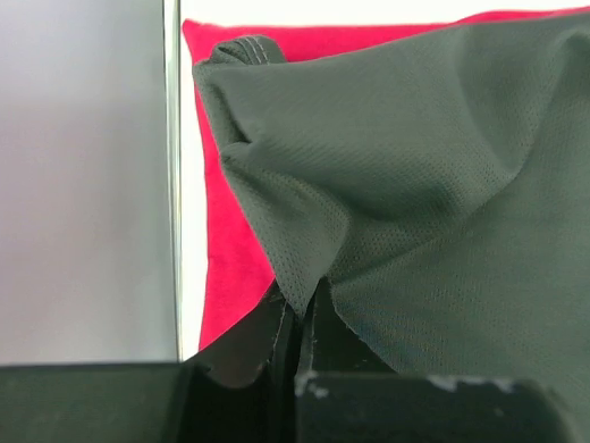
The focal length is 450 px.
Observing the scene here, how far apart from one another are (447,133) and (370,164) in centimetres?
2.8

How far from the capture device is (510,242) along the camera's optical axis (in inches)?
5.81

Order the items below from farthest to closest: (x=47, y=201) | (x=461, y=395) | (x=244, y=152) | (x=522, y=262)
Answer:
(x=47, y=201), (x=522, y=262), (x=244, y=152), (x=461, y=395)

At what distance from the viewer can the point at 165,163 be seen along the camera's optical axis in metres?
0.313

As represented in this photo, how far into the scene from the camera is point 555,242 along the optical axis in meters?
0.145

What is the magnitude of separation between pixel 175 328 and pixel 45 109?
17.6cm

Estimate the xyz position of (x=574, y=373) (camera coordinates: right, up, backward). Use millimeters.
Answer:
(96, -52, -145)

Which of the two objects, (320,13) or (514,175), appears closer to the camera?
(514,175)

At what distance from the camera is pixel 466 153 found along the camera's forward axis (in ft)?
0.446

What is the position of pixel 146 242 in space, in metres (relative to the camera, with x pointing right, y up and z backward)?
(-0.099, -0.014, -0.305)

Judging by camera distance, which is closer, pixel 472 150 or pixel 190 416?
pixel 190 416

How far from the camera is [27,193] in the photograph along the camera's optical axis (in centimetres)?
22.7

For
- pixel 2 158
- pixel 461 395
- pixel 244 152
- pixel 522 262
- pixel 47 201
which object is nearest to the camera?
pixel 461 395

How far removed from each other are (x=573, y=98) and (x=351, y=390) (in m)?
0.147

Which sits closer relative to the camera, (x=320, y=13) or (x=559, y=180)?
(x=559, y=180)

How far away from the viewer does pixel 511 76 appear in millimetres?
143

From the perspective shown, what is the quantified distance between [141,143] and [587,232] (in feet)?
0.831

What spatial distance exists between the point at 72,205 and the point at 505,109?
0.725 feet

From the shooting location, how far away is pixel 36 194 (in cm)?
23.1

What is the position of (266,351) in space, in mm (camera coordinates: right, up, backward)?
(-5, -24, -83)

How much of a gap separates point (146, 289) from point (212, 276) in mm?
105

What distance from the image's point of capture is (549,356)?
0.146 m

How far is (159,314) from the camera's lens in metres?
0.321
